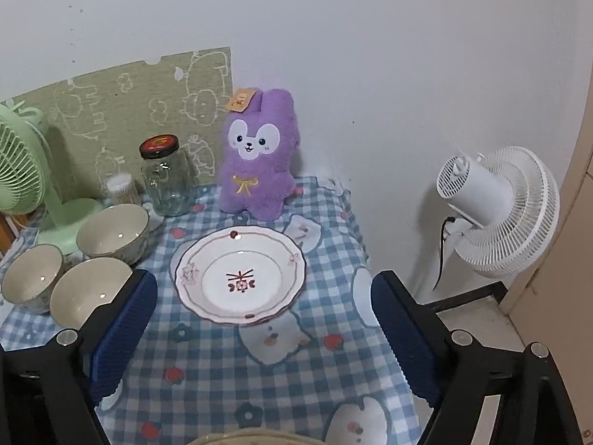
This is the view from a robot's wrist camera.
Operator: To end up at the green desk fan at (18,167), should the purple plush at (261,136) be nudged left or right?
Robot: Left.
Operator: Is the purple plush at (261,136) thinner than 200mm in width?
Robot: Yes.
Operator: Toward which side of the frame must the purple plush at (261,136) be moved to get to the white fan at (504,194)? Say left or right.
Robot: Right.
